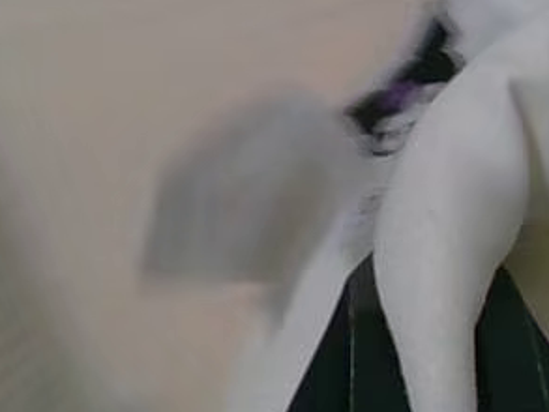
(1) Find out if the surface at [403, 240] is farther than 2 inches from the camera
Options: No | Yes
Solution: Yes
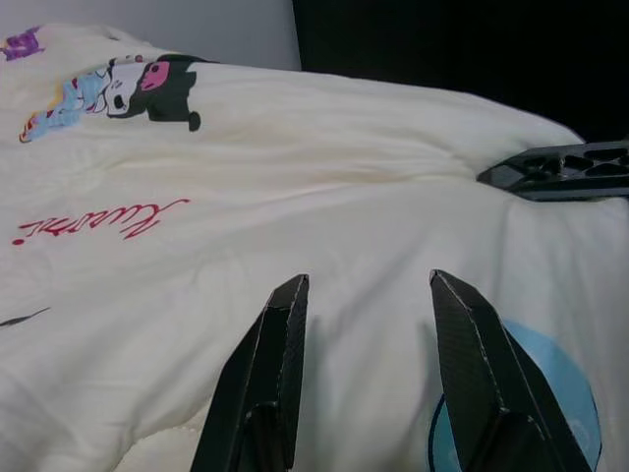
(2) Find out if the surface at [442, 248] is farther than 3 inches from the camera
Options: Yes | No
Solution: Yes
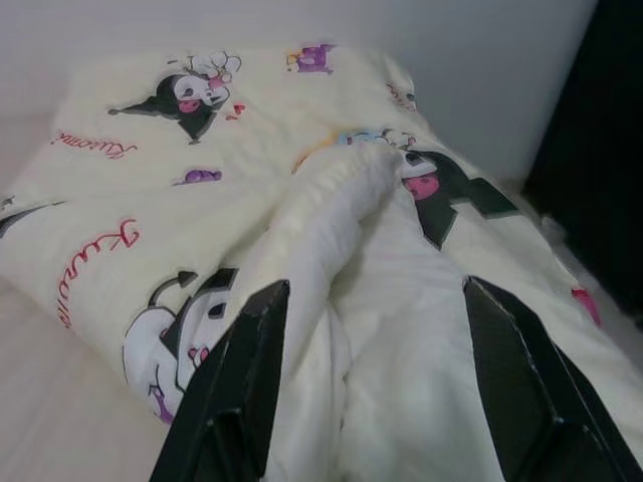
(3) Find out if the surface at [68, 304] is farther than 8 inches from the camera
Options: Yes | No
Solution: Yes
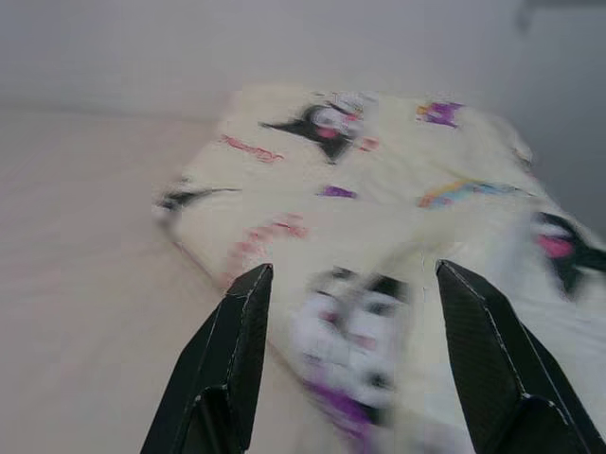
(4) Find out if the surface at [353, 401] is farther than 20 inches from the camera
Options: No | Yes
Solution: No
